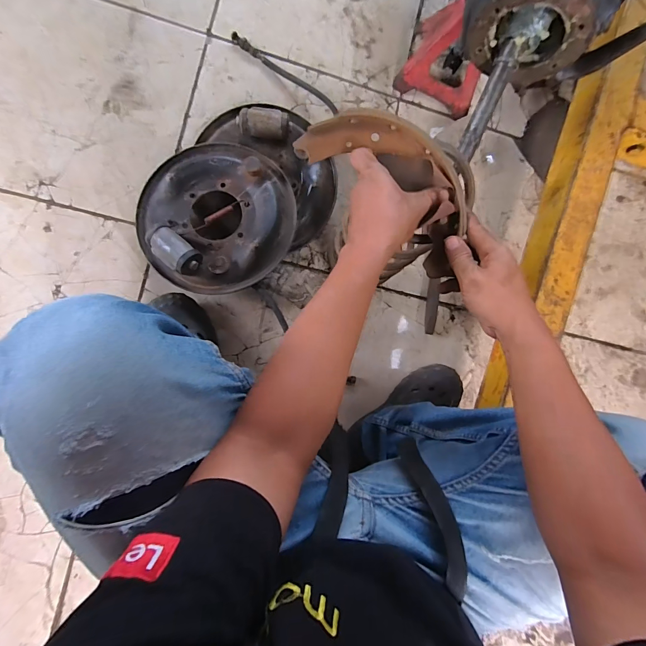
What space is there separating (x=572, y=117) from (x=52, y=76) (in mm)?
978

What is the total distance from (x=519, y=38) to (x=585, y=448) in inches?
19.37

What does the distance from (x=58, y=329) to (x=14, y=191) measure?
0.614 meters

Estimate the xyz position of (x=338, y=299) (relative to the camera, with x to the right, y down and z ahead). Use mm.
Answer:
(14, -21, 313)

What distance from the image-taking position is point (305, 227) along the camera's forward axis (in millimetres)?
673

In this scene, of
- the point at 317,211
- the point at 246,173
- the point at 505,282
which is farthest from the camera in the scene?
the point at 317,211

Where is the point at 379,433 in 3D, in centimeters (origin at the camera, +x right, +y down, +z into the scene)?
(9.4, 18.4, 57.2)

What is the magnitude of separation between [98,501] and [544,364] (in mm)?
368

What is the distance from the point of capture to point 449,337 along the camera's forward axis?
737 mm

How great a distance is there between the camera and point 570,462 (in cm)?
29.1

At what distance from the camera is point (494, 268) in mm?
350

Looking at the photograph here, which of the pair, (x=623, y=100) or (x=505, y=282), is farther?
(x=623, y=100)

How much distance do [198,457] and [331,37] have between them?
839 millimetres

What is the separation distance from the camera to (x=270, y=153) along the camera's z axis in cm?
65.2

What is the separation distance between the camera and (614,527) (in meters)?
0.263

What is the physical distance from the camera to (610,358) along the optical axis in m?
0.797

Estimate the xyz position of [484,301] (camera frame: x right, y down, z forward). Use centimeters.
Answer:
(16.3, -2.2, 34.7)

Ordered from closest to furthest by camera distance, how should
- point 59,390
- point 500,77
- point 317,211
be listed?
point 59,390 → point 500,77 → point 317,211

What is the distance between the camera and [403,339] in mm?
739

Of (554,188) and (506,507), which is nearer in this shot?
(506,507)

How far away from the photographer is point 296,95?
0.705 meters

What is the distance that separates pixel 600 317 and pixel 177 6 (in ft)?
3.619

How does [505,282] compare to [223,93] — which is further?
[223,93]
